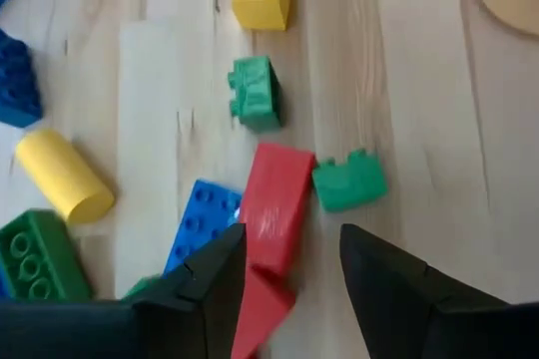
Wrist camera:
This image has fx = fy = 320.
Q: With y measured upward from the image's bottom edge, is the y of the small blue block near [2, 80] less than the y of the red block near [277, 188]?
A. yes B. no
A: B.
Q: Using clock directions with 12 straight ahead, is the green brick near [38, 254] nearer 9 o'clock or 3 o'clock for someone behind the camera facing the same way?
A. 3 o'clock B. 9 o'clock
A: B.
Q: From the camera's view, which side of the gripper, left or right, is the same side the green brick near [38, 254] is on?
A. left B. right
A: A.
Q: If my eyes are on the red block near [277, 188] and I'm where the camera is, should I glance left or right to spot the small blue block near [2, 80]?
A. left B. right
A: A.
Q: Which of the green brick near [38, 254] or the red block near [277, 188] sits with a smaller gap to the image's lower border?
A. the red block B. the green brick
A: B.
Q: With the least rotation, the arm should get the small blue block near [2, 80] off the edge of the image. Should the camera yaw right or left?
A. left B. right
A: B.
